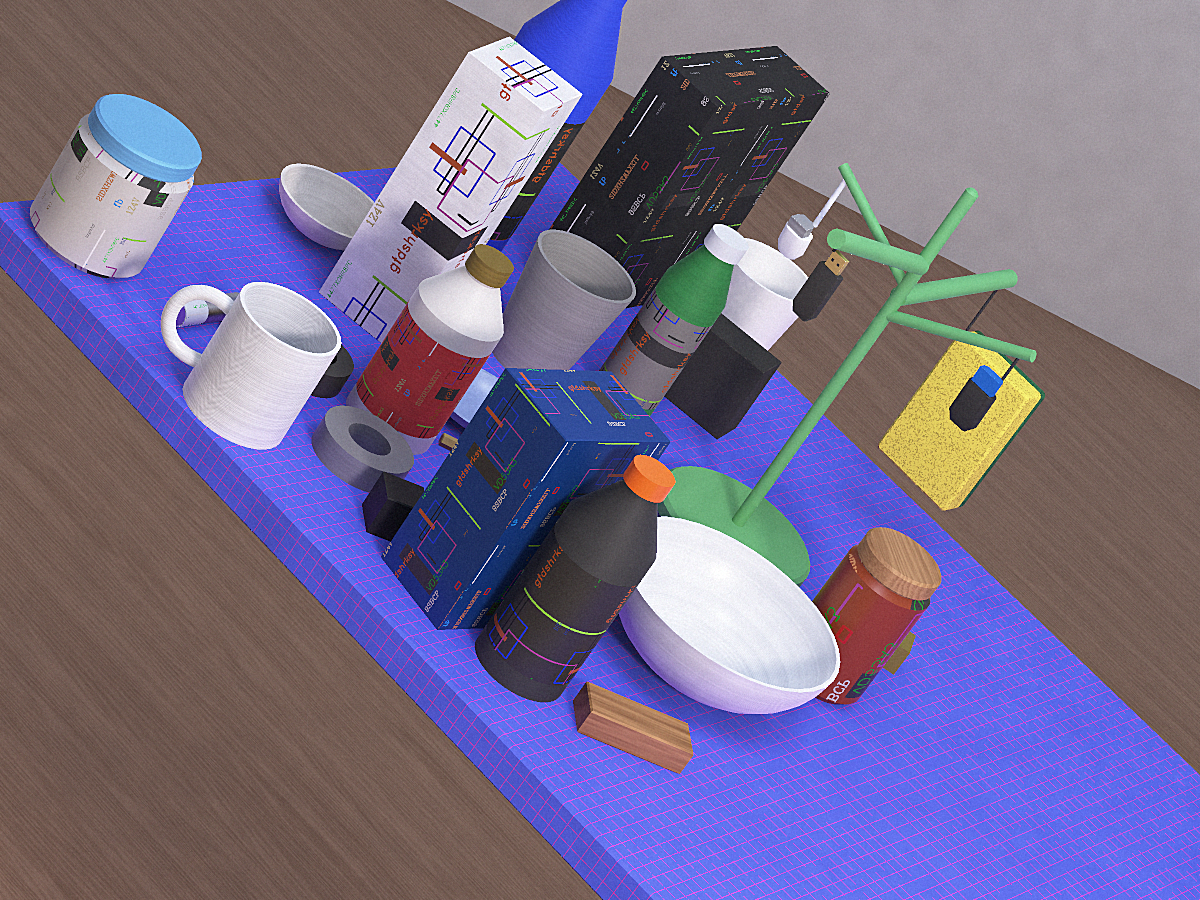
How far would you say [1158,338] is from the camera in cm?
601.1

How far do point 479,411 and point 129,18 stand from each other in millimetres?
2728

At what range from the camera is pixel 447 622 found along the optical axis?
246.0 cm

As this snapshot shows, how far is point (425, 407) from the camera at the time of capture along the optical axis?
259.6 centimetres

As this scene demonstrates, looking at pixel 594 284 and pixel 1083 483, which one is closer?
pixel 594 284

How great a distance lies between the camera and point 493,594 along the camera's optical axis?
97.19 inches

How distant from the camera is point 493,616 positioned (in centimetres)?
246.2

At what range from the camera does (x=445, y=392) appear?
259.3 centimetres

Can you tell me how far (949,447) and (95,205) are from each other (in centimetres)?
67.1

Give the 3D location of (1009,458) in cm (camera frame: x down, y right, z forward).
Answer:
(1.2, 57.7, 546.1)

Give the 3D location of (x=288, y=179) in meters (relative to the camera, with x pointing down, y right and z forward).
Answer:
(-0.196, -0.225, 2.805)

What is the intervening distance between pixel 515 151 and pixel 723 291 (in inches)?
8.84

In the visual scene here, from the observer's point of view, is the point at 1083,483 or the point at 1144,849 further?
the point at 1083,483

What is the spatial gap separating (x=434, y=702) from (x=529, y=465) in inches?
6.34

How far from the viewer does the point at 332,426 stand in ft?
8.376

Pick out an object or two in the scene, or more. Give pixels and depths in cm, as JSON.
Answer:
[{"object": "box", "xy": [690, 156], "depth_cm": 286.2}]

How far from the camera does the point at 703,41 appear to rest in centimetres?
571.9

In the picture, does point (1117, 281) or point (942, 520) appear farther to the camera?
point (1117, 281)
